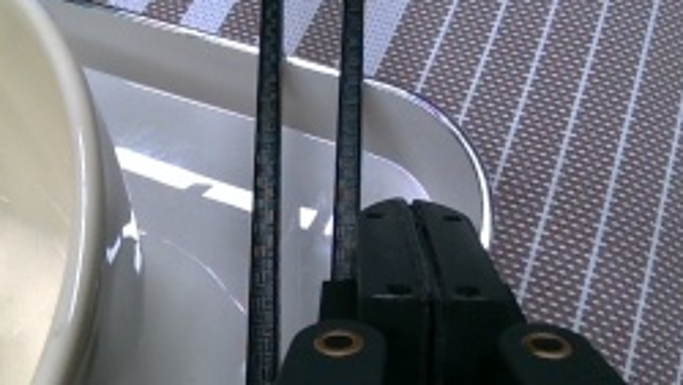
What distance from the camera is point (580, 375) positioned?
2.50 inches

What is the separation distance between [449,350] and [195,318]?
2.71 inches

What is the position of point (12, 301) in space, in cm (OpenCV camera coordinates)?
(-6.6, 2.2, 12.0)

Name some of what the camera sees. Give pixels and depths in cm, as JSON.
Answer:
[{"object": "glossy white square dish", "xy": [230, 217], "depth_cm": 13.7}, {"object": "woven placemat", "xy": [629, 107], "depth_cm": 14.9}]

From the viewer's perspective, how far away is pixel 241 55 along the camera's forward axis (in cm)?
13.6

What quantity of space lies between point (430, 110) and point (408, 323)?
0.202 ft

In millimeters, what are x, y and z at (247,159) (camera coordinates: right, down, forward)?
(-22, -8, 144)

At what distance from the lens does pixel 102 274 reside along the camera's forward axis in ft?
0.210

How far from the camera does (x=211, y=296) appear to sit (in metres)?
0.129

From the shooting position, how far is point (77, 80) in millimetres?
73

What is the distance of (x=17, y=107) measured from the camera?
107 mm

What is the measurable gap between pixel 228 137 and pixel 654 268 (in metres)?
0.104

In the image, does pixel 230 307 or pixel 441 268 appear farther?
pixel 230 307

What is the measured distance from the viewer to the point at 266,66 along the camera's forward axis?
0.381ft

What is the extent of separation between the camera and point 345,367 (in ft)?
0.217

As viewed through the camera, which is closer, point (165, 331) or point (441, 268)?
point (441, 268)

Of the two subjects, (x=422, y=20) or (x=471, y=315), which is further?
(x=422, y=20)

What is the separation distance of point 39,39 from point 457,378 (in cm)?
6.8
